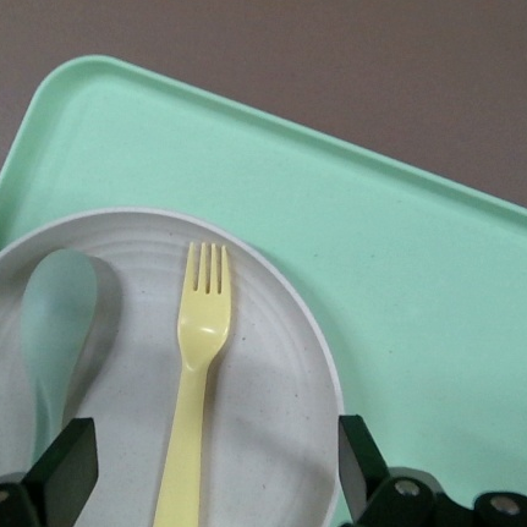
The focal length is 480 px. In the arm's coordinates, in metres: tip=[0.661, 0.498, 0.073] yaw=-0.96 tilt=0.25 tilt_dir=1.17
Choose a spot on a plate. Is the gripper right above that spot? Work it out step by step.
Plate: pixel (270, 454)
Spot straight below the gripper: (240, 400)
Gap right in the picture ≈ 0.012 m
Gap up in the picture ≈ -0.026 m
Picture right, in the arm's axes = (cos(yaw), sin(yaw)) = (cos(-0.96), sin(-0.96)) = (0.574, -0.819)
Picture up, in the arm's axes = (-sin(yaw), cos(yaw)) = (0.819, 0.574)
Move = gap right * picture right + gap up * picture up = 0.012 * (0.574, -0.819) + (-0.026) * (0.819, 0.574) = (-0.014, -0.025) m
Target = tip + move = (0.661, 0.498) + (-0.014, -0.025) = (0.647, 0.473) m
Distance to move = sqrt((-0.014)^2 + (-0.025)^2) = 0.029 m
Lined up (within 0.02 m)? 0.029 >= 0.02, so no
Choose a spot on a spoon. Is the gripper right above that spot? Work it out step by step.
Spoon: pixel (56, 318)
Spot straight below the gripper: (240, 400)
Gap right in the picture ≈ -0.073 m
Gap up in the picture ≈ 0.039 m
Picture right, in the arm's axes = (cos(yaw), sin(yaw)) = (cos(-0.96), sin(-0.96)) = (0.574, -0.819)
Picture up, in the arm's axes = (-sin(yaw), cos(yaw)) = (0.819, 0.574)
Move = gap right * picture right + gap up * picture up = -0.073 * (0.574, -0.819) + 0.039 * (0.819, 0.574) = (-0.010, 0.082) m
Target = tip + move = (0.661, 0.498) + (-0.010, 0.082) = (0.651, 0.580) m
Distance to move = sqrt((-0.010)^2 + 0.082^2) = 0.083 m
Lined up (within 0.02 m)? 0.083 >= 0.02, so no
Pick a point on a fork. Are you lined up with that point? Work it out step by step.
Fork: pixel (195, 373)
Spot straight below the gripper: (240, 400)
Gap right in the picture ≈ -0.018 m
Gap up in the picture ≈ 0.014 m
Picture right, in the arm's axes = (cos(yaw), sin(yaw)) = (cos(-0.96), sin(-0.96)) = (0.574, -0.819)
Picture up, in the arm's axes = (-sin(yaw), cos(yaw)) = (0.819, 0.574)
Move = gap right * picture right + gap up * picture up = -0.018 * (0.574, -0.819) + 0.014 * (0.819, 0.574) = (0.001, 0.023) m
Target = tip + move = (0.661, 0.498) + (0.001, 0.023) = (0.662, 0.521) m
Distance to move = sqrt(0.001^2 + 0.023^2) = 0.023 m
Lined up (within 0.02 m)? 0.023 >= 0.02, so no
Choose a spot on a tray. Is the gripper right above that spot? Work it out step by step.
Tray: pixel (442, 330)
Spot straight below the gripper: (240, 400)
Gap right in the picture ≈ 0.094 m
Gap up in the picture ≈ 0.031 m
Picture right, in the arm's axes = (cos(yaw), sin(yaw)) = (cos(-0.96), sin(-0.96)) = (0.574, -0.819)
Picture up, in the arm's axes = (-sin(yaw), cos(yaw)) = (0.819, 0.574)
Move = gap right * picture right + gap up * picture up = 0.094 * (0.574, -0.819) + 0.031 * (0.819, 0.574) = (0.079, -0.059) m
Target = tip + move = (0.661, 0.498) + (0.079, -0.059) = (0.740, 0.439) m
Distance to move = sqrt(0.079^2 + (-0.059)^2) = 0.099 m
Lined up (within 0.02 m)? 0.099 >= 0.02, so no
